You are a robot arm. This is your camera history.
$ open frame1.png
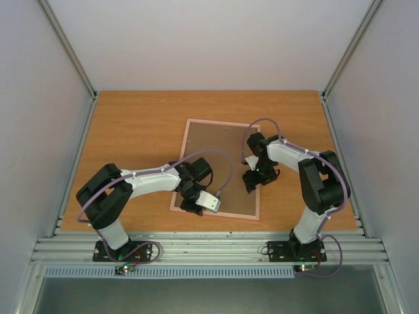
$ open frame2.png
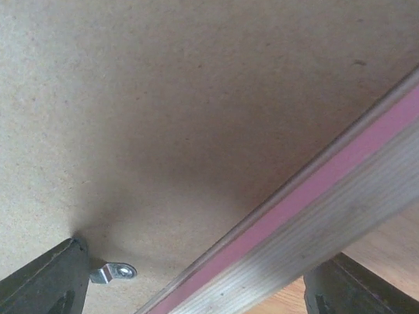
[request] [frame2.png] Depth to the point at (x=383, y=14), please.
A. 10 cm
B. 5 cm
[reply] B
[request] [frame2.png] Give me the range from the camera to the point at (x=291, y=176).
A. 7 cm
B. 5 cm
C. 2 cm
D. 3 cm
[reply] A
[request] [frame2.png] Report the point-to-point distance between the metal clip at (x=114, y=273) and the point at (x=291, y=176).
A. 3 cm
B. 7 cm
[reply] B
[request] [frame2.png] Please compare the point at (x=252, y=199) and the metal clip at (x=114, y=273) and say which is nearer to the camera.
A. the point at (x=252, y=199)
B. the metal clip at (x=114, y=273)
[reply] A
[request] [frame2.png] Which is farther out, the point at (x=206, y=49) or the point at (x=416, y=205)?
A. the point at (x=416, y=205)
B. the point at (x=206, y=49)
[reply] A
